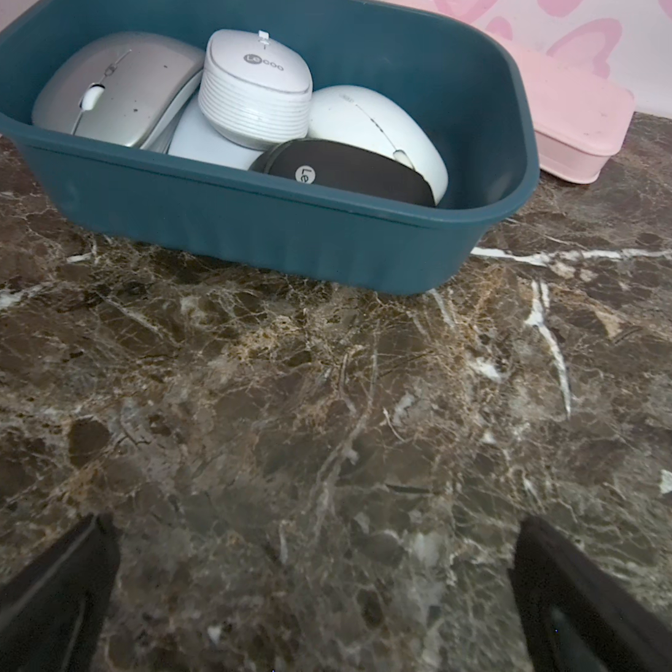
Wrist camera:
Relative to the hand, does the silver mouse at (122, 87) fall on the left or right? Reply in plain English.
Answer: To line up with the silver mouse at (122, 87), the gripper must shift left.
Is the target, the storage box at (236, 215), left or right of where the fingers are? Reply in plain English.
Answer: In the photo, the storage box at (236, 215) is found to the left of the gripper.
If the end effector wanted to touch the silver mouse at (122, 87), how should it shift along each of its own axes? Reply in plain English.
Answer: The TCP reaches the silver mouse at (122, 87) after a tool-frame translation of 9 centimeters left, 9 centimeters up and 16 centimeters forward.
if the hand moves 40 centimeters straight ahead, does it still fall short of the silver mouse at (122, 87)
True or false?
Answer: false
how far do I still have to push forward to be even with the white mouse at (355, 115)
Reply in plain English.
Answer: The forward offset of the white mouse at (355, 115) from the gripper's fingertips along the approach axis is 20 centimeters.
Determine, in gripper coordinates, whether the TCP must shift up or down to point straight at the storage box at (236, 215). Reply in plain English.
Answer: For pointing at the storage box at (236, 215), the required vertical shift in the gripper's own frame is up.
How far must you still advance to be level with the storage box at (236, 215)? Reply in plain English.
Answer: Ignoring sideways offset, the storage box at (236, 215) is ahead of the fingertips along the tool axis by 10 centimeters.
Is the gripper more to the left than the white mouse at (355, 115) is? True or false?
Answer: true
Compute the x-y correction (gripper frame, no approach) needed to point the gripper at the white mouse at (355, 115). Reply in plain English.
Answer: To center the white mouse at (355, 115) on the tool axis, the gripper moves 3 centimeters right and 7 centimeters up.
